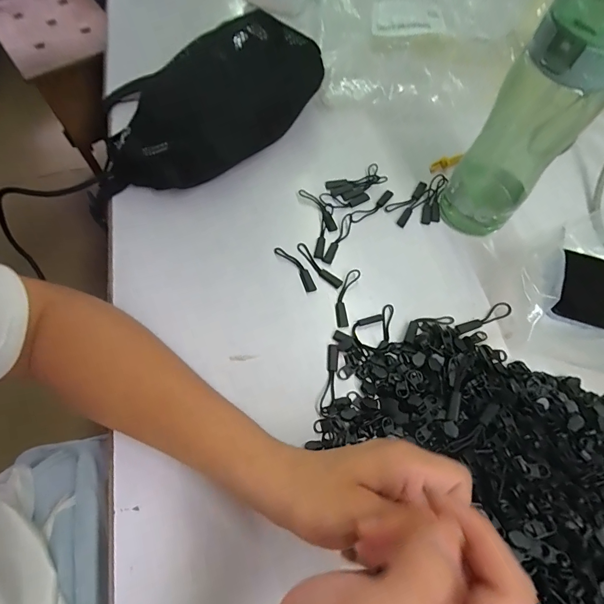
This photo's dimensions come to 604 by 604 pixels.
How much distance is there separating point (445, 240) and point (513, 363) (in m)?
0.138

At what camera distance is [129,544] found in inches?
10.64

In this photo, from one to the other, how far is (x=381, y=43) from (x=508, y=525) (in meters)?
0.526

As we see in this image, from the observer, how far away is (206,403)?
0.254m

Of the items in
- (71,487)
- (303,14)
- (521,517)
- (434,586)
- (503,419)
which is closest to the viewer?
(434,586)

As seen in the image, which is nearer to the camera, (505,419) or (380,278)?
(505,419)

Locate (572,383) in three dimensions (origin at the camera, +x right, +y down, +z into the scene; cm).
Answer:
(23.3, 7.0, 32.5)

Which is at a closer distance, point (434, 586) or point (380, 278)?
point (434, 586)

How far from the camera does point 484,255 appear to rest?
388mm

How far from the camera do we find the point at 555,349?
0.324 meters

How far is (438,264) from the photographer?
37.8 centimetres

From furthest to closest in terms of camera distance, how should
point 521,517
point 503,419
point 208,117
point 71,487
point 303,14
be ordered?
point 303,14 > point 208,117 > point 71,487 > point 503,419 > point 521,517

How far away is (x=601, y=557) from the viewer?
250 mm

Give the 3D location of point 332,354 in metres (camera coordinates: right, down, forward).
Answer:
(0.027, 0.046, 0.332)

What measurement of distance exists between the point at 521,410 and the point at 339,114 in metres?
0.366

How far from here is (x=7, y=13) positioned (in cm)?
89.5

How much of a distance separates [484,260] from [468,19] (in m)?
0.390

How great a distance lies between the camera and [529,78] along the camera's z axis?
276 millimetres

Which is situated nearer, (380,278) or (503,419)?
(503,419)

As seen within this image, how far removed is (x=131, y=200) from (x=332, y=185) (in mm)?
213

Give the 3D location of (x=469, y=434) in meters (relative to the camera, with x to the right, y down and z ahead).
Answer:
(0.130, 0.103, 0.294)

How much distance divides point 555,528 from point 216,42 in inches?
20.31

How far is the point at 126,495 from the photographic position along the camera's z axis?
0.920ft
